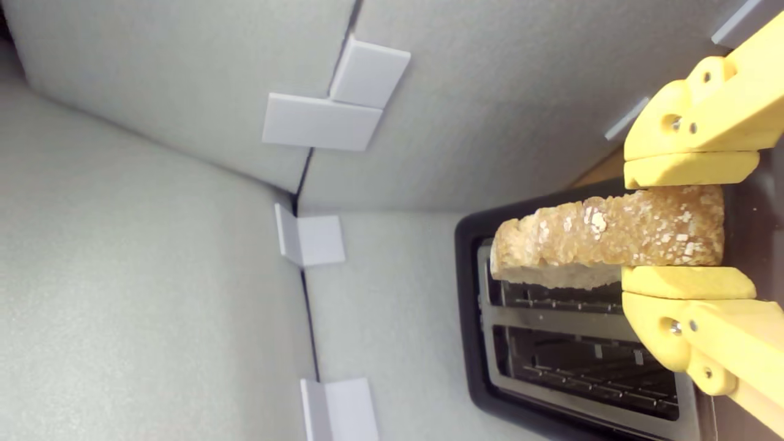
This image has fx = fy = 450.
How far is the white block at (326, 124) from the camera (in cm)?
49.5
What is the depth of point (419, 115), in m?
0.516
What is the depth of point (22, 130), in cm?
38.2
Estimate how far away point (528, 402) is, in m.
0.470
